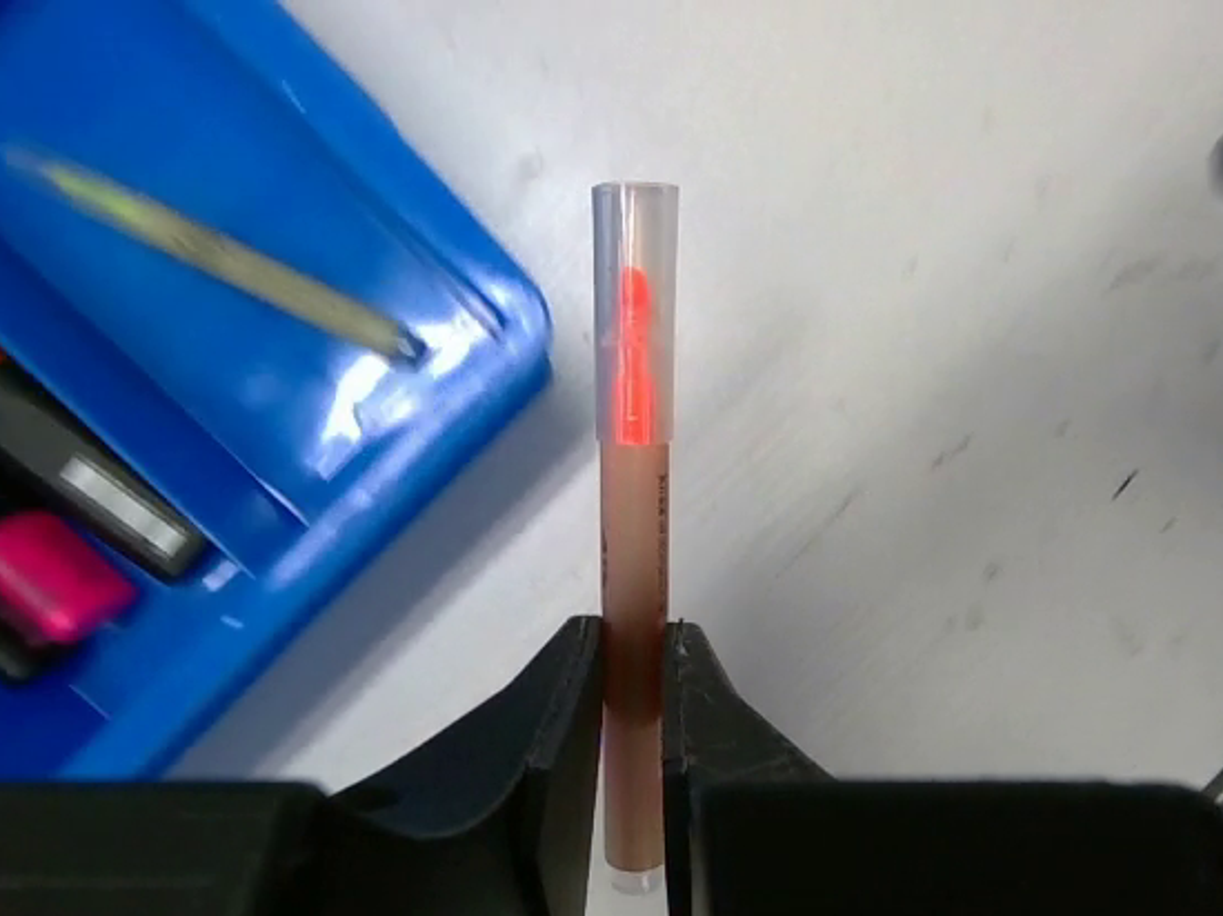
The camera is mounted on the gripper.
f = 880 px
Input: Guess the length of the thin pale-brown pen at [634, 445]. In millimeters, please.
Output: 112 millimeters.
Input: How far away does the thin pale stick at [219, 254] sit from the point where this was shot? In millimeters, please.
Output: 248 millimeters.
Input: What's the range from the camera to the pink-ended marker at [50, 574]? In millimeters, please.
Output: 240 millimeters.
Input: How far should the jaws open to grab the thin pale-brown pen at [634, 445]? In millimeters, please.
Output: 10 millimeters.
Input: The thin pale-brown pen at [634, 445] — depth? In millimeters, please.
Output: 130 millimeters.
